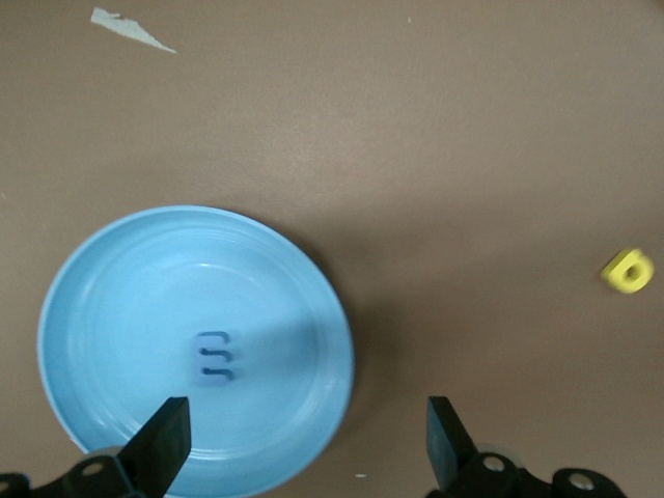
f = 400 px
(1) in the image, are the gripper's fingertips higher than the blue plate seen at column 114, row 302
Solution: no
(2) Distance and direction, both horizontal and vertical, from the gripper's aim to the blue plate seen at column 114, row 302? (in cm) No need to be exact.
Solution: 13 centimetres left, then 2 centimetres up
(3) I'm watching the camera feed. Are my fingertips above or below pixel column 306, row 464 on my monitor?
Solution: above
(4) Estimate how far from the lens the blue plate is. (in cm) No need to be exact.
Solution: 26 centimetres
